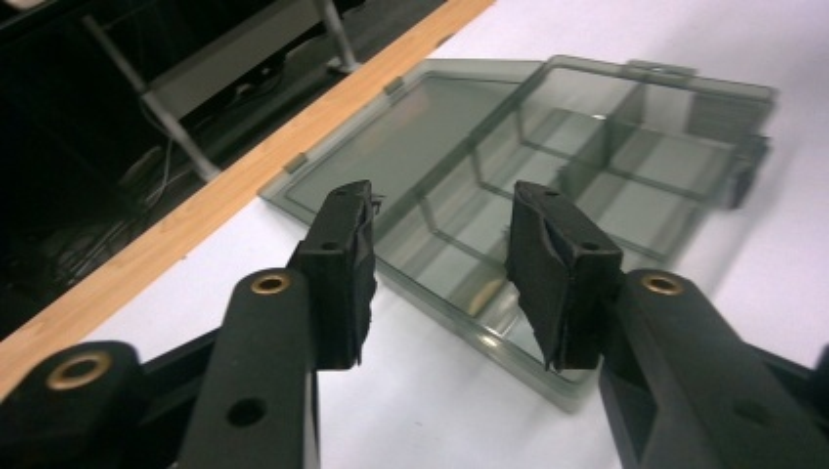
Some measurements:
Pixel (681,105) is 24 millimetres above the tabletop.
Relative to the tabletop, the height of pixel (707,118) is 20 millimetres.
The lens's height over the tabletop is 202 millimetres.
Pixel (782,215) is 0 millimetres above the tabletop.
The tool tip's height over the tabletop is 125 millimetres.
